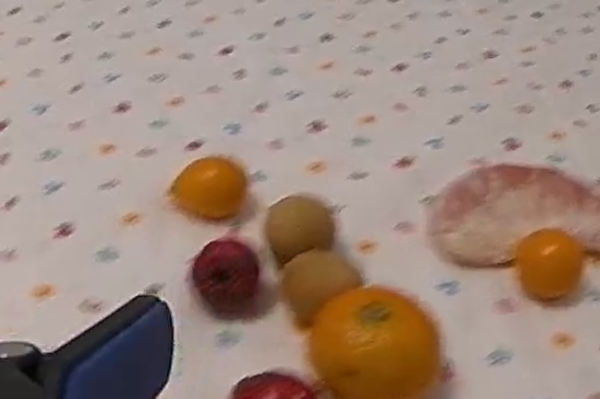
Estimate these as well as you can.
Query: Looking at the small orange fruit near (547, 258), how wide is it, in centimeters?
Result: 2.4
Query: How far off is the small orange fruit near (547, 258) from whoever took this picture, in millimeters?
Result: 276
